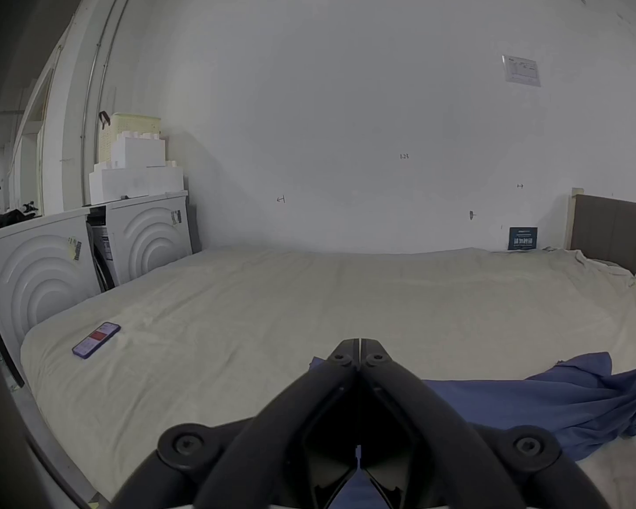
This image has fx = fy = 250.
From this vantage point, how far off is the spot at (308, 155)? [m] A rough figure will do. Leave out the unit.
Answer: 1.19
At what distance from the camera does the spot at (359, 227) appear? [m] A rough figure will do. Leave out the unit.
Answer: 1.21
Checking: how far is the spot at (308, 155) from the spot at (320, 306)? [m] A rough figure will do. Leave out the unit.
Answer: 0.82
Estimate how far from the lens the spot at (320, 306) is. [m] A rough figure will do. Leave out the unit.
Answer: 0.66
